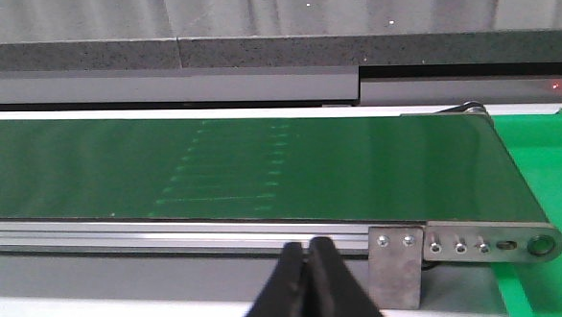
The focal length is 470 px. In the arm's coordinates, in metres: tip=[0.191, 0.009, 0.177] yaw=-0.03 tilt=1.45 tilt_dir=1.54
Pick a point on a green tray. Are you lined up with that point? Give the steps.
Green tray: pixel (559, 301)
Going straight down, the gripper lands: below the image
Gap right in the image ≈ 0.160 m
Gap up in the image ≈ 0.145 m
Image right, in the arm's axes = (cos(yaw), sin(yaw)) = (cos(-0.03), sin(-0.03)) = (1.000, -0.030)
Image up, in the arm's axes = (-sin(yaw), cos(yaw)) = (0.030, 1.000)
Move = gap right · image right + gap up · image up = 0.160 · (1.000, -0.030) + 0.145 · (0.030, 1.000) = (0.164, 0.140) m
Goal = tip + move = (0.191, 0.009) + (0.164, 0.140) = (0.355, 0.149) m
Distance to move = √(0.164² + 0.140²) = 0.216 m
Lined up (within 0.02 m)? 0.216 ≥ 0.02, so no
